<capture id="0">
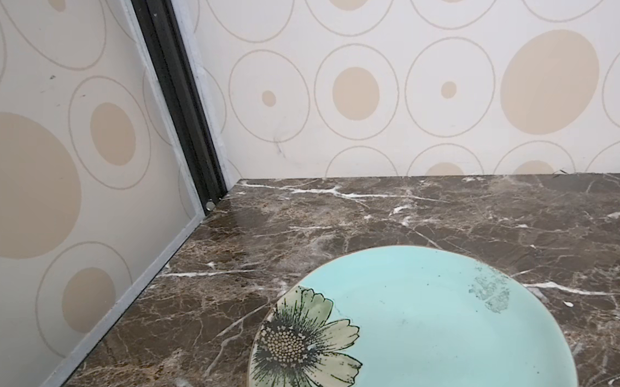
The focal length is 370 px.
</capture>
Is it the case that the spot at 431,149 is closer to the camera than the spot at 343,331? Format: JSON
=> {"answer": false}
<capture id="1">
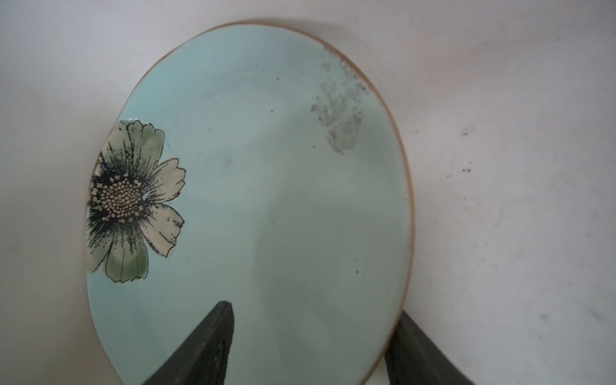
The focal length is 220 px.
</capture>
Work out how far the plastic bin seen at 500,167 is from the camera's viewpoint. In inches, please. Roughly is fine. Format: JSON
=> {"answer_in": 4}
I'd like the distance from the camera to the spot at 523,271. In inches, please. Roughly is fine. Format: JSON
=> {"answer_in": 3}
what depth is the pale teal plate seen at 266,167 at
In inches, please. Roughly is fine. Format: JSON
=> {"answer_in": 5}
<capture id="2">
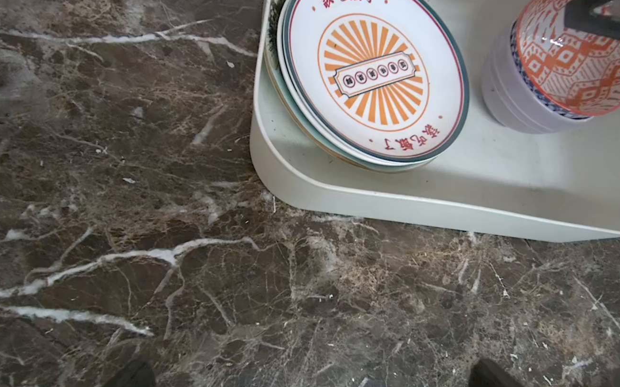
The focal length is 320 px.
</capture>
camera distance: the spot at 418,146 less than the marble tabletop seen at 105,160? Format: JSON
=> {"answer": false}
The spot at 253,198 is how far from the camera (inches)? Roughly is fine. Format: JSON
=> {"answer_in": 10}
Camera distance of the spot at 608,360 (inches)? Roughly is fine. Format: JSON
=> {"answer_in": 13}
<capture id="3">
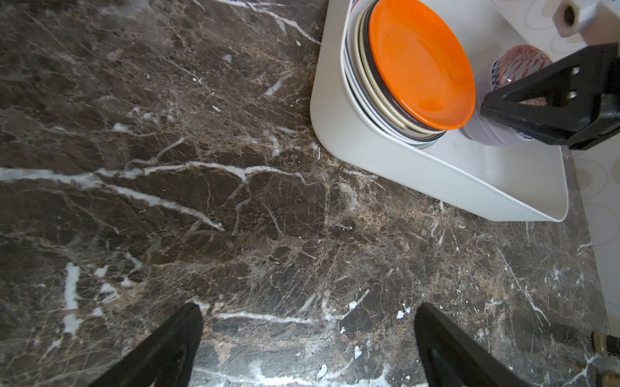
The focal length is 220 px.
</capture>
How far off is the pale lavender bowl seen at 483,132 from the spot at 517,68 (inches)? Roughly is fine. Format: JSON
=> {"answer_in": 3}
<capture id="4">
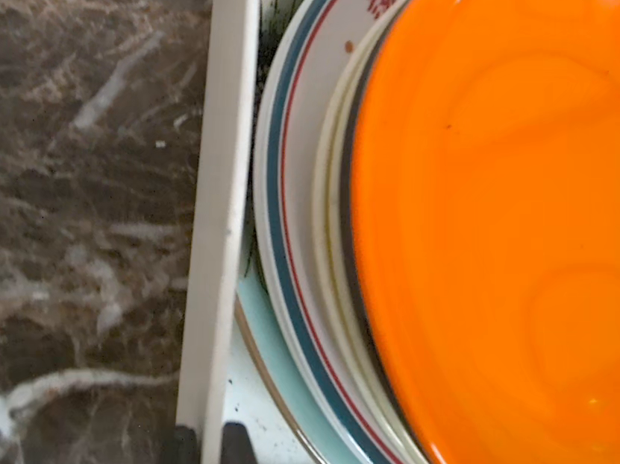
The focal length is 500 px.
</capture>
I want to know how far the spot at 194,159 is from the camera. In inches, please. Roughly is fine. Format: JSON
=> {"answer_in": 6}
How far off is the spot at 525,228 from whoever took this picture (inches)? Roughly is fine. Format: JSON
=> {"answer_in": 6}
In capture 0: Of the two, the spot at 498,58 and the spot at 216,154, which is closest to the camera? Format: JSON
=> {"answer": "spot at 498,58"}
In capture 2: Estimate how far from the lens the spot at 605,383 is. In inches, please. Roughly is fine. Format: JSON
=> {"answer_in": 12}
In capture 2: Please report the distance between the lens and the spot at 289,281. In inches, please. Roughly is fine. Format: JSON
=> {"answer_in": 9}
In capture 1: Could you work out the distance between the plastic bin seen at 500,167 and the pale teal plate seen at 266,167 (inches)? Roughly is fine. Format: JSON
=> {"answer_in": 4}
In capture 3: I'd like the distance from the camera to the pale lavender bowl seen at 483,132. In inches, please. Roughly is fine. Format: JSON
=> {"answer_in": 12}
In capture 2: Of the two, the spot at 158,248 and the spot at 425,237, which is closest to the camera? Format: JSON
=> {"answer": "spot at 158,248"}
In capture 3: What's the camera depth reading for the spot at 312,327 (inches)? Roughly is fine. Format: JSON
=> {"answer_in": 8}
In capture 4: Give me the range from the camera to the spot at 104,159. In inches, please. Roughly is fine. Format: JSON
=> {"answer_in": 6}
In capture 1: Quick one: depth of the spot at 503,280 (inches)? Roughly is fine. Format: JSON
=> {"answer_in": 3}
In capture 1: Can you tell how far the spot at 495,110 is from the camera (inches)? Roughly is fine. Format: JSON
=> {"answer_in": 4}
